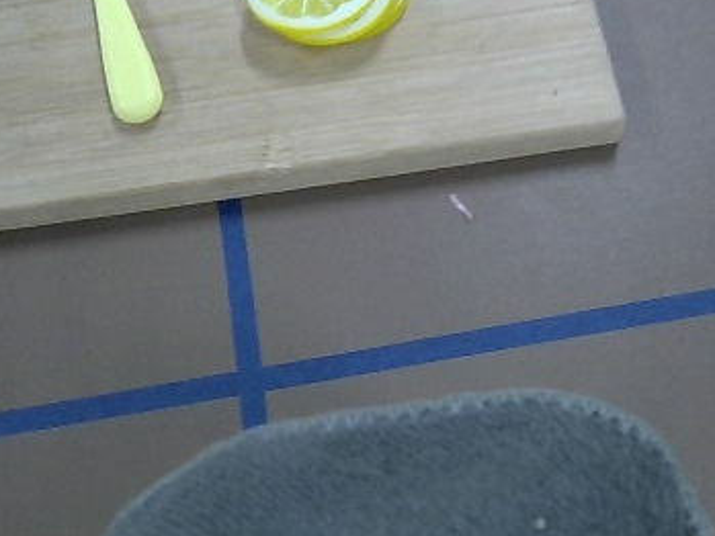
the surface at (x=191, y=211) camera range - 40.3 centimeters.
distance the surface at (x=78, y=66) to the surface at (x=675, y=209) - 26.3 centimeters.
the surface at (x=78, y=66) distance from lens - 42.0 centimeters.
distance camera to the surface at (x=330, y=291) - 38.2 centimeters.
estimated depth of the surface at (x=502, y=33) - 41.0 centimeters.
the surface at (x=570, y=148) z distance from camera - 40.0 centimeters.
